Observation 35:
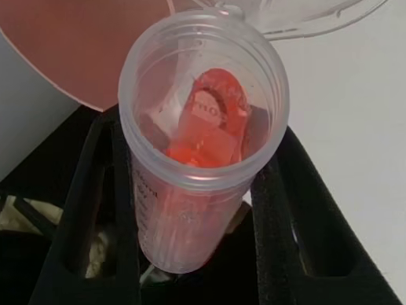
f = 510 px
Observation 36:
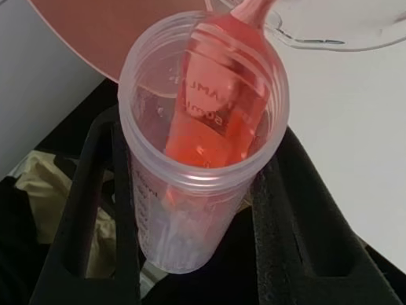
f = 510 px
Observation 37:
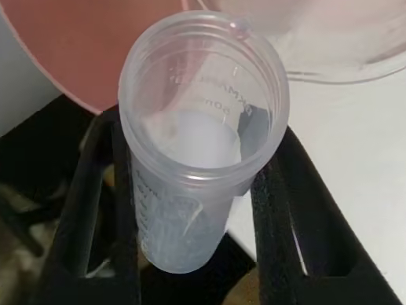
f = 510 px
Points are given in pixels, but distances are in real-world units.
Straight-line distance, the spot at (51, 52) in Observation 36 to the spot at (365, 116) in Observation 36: 402 mm.
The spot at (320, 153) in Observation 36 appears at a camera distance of 367 mm.
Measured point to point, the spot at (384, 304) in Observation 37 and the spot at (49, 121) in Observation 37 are 1167 mm apart.
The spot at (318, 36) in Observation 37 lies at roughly 267 mm from the camera.
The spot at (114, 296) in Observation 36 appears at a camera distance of 77 mm.
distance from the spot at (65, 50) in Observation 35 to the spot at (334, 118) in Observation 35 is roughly 164 mm
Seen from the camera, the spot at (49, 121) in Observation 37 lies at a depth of 1172 mm.
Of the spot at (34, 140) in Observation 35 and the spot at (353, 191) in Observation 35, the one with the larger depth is the spot at (34, 140) in Observation 35.
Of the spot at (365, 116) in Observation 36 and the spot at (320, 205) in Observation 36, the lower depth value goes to the spot at (320, 205) in Observation 36.
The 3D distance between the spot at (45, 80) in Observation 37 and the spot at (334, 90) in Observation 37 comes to 541 mm.
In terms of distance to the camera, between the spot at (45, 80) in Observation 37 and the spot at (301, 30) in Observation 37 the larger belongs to the spot at (45, 80) in Observation 37.
